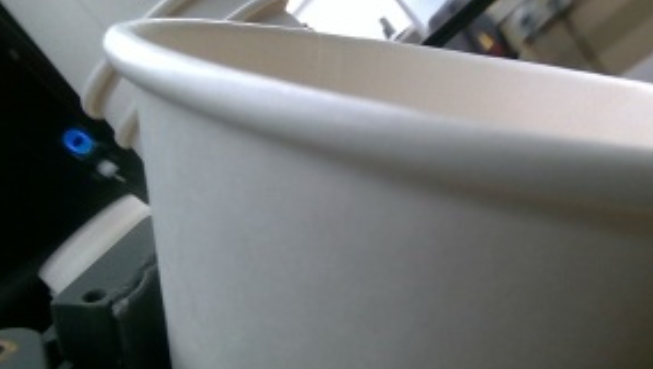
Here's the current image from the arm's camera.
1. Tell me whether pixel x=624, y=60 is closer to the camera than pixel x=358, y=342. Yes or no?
No
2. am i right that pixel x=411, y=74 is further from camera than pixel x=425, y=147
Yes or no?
Yes
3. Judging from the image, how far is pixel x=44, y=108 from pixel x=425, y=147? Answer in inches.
63.3
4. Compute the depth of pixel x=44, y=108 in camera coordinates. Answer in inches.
56.4
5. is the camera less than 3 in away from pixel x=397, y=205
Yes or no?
Yes
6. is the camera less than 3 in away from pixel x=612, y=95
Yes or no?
No
